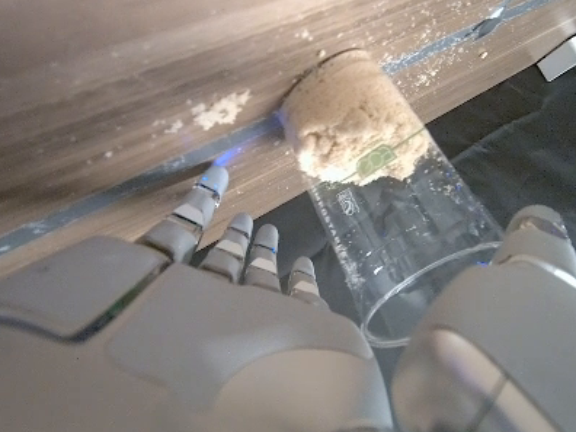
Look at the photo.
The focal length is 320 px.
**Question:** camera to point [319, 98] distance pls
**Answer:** Roughly 15.3 cm

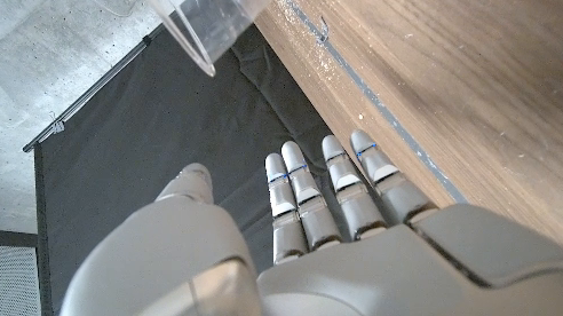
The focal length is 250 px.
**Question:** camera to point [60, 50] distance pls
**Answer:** Roughly 91.7 cm

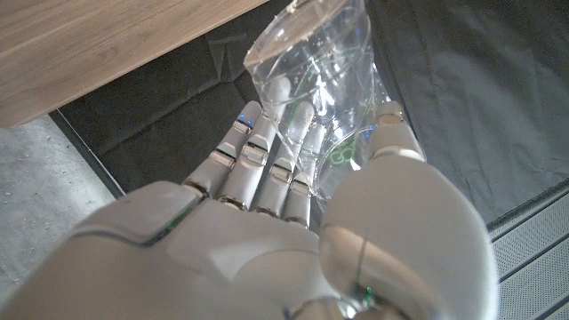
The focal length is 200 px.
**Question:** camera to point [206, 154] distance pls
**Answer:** Roughly 52.1 cm

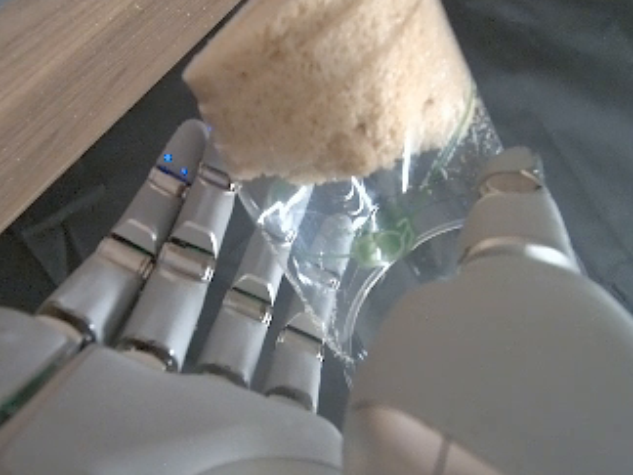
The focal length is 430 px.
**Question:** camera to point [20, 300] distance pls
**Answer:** Roughly 41.5 cm

